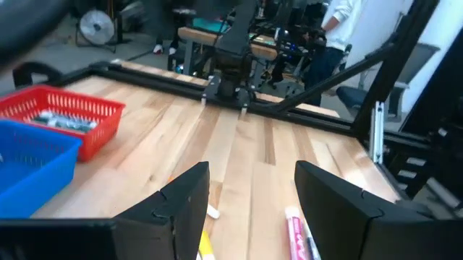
in-plane offset from the tool axis to the yellow marker at column 206, row 248 ... left: 3.8 cm and down: 14.4 cm
gripper approach offset of the yellow marker at column 206, row 248 ... 9.2 cm
